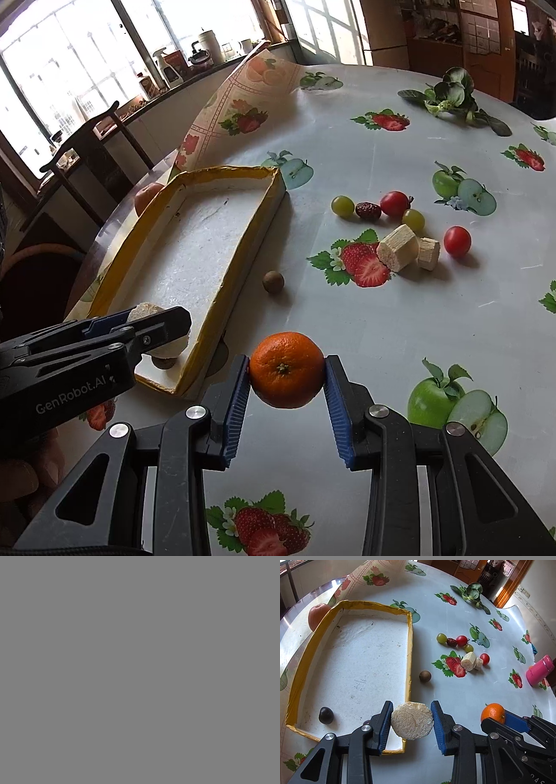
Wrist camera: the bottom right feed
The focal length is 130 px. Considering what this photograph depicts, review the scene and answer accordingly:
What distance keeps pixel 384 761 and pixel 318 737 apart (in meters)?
0.115

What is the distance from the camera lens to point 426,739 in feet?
0.609

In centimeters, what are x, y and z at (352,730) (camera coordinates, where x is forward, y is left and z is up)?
(15.9, 9.9, -9.0)

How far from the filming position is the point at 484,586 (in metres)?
2.130

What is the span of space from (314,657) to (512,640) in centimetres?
70.2

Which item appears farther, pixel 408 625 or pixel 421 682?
pixel 408 625

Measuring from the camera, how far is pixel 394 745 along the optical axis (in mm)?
166

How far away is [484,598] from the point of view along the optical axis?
0.507 meters

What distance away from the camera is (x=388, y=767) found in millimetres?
147

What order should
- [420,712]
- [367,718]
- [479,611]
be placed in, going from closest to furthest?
[420,712] < [367,718] < [479,611]

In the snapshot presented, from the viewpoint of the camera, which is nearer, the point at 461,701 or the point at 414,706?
the point at 414,706

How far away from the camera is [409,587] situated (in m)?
0.349

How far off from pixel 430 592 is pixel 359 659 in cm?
32.4

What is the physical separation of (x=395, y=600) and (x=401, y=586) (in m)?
0.079

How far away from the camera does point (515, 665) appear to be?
366mm

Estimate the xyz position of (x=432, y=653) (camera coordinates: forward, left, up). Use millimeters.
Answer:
(281, -32, 42)

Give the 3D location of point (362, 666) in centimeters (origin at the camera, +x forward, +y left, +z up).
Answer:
(21.7, 10.2, 1.0)

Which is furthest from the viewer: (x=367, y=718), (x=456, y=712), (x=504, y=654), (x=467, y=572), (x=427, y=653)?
(x=467, y=572)

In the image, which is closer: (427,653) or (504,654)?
(427,653)

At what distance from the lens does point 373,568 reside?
0.982ft

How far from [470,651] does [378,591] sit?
322 millimetres

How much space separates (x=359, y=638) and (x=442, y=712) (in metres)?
0.233

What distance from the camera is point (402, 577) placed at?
13.94 inches
